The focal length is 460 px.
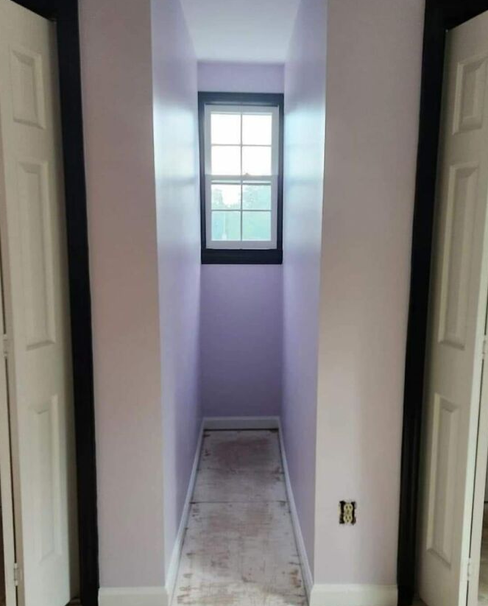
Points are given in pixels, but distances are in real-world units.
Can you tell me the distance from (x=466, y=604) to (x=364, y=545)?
0.39 meters

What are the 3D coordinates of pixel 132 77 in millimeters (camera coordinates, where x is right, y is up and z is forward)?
(-399, 805, 1625)

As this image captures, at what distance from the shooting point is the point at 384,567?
186 centimetres

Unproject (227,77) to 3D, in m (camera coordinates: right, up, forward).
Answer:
(-0.12, 1.66, 3.35)

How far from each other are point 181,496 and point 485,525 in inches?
63.6

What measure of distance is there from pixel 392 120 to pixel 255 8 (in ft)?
4.28

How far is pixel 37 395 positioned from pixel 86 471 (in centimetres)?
38

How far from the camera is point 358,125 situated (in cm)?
165

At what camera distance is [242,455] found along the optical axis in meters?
3.28

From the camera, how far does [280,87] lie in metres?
3.38

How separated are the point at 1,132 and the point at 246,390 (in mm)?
2709

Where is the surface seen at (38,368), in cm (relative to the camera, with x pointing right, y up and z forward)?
(-72, -23, 164)

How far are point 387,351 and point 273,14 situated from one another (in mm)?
1953

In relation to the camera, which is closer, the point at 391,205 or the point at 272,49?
the point at 391,205

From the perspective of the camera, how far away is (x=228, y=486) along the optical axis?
286cm

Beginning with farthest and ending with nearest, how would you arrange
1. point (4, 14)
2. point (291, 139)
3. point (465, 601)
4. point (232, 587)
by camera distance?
point (291, 139)
point (232, 587)
point (465, 601)
point (4, 14)

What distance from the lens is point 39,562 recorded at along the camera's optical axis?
1.70 meters

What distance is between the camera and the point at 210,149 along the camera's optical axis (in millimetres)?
3500

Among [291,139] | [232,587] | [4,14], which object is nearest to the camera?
[4,14]

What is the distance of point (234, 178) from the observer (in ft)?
11.6

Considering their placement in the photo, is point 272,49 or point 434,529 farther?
point 272,49

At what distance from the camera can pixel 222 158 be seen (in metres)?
3.52

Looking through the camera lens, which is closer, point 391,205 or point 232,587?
point 391,205
